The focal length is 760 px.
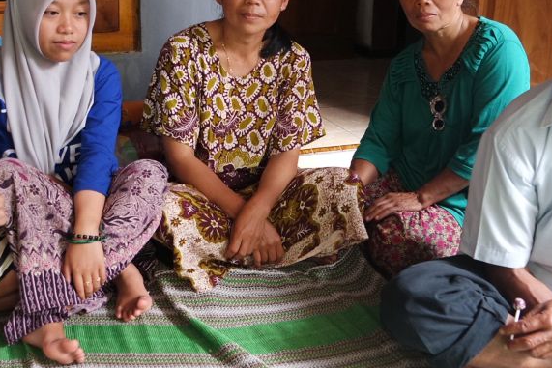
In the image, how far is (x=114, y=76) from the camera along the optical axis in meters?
2.08

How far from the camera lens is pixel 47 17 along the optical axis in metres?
1.87

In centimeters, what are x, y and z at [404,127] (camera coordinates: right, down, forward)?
(39, -17, 231)

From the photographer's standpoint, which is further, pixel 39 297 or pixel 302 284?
pixel 302 284

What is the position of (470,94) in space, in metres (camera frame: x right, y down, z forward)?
(0.54, -0.25, 2.14)

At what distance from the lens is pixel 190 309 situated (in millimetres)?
1941

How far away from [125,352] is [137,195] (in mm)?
403

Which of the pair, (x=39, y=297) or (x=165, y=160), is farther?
(x=165, y=160)

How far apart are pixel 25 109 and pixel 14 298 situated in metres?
0.48

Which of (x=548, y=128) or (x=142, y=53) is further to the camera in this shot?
(x=142, y=53)

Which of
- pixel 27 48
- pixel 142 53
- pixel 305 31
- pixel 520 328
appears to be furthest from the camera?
pixel 305 31

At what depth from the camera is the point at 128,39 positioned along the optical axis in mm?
3013

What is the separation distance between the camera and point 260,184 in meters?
2.21

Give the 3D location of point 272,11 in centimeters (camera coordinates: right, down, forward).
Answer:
(-1, -49, 214)

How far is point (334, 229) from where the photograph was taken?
2.12 m

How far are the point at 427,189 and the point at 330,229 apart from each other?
0.29 m

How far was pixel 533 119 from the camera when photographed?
5.49 ft

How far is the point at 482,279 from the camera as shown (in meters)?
1.72

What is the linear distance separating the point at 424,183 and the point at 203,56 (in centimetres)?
75

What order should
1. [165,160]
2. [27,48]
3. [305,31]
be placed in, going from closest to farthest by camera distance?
[27,48]
[165,160]
[305,31]

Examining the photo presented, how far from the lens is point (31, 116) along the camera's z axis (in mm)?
1918

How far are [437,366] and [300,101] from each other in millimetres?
932

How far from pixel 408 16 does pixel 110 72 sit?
0.85 metres
